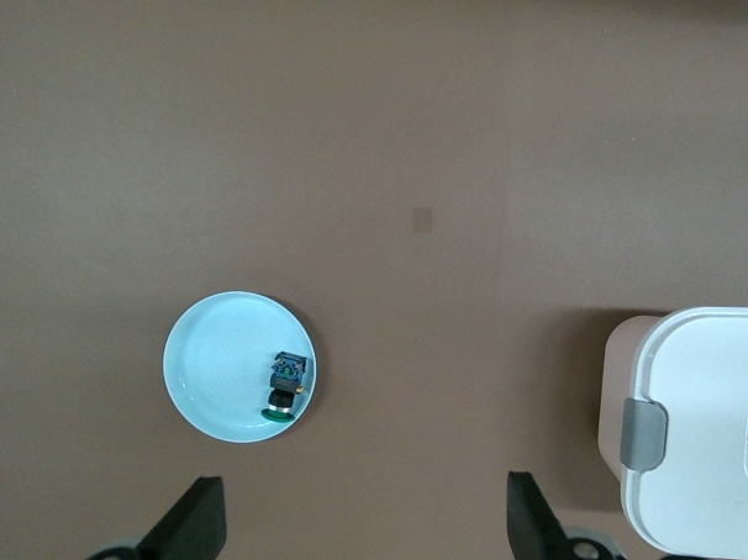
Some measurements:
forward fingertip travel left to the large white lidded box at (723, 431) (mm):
262
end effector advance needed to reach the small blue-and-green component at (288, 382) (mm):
390
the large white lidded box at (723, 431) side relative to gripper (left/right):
right
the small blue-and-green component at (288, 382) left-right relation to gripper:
left
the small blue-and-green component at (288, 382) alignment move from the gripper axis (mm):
120 to the left, 67 down
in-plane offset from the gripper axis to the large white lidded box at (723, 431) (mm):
306 to the right, 79 down
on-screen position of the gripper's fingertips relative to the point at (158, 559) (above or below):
above
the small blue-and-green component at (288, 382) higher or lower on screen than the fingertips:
higher
